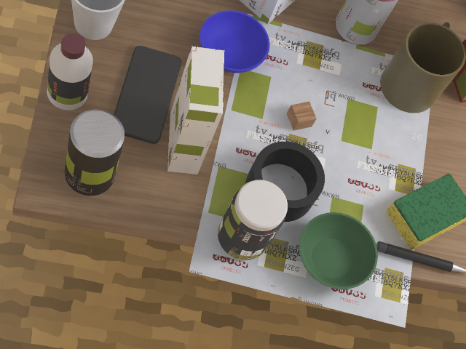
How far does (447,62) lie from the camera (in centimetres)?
143.3

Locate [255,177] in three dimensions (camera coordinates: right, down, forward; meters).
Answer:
(0.029, 0.004, 1.296)

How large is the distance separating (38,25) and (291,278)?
1.252 meters

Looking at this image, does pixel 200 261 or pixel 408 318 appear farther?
pixel 408 318

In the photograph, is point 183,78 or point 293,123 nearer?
point 183,78

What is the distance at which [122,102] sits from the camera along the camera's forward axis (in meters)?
1.349

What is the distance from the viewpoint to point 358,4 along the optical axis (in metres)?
1.406

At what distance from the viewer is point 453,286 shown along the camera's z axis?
53.01 inches

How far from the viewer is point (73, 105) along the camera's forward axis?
132.8cm

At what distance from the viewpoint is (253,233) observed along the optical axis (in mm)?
1210

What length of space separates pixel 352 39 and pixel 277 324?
0.845 meters

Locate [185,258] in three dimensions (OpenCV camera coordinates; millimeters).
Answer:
(-104, 183, 2147)

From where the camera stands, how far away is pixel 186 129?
4.000 ft

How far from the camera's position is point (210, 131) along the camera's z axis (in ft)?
4.018

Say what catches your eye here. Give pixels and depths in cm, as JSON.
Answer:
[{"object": "mug", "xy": [431, 56], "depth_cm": 145.6}, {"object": "can", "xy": [93, 152], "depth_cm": 118.2}]

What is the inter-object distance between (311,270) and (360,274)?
6.7 centimetres

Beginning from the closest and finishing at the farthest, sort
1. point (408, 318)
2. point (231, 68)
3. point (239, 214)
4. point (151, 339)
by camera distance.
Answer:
point (239, 214)
point (231, 68)
point (151, 339)
point (408, 318)

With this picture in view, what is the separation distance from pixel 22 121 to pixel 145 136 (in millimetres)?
943
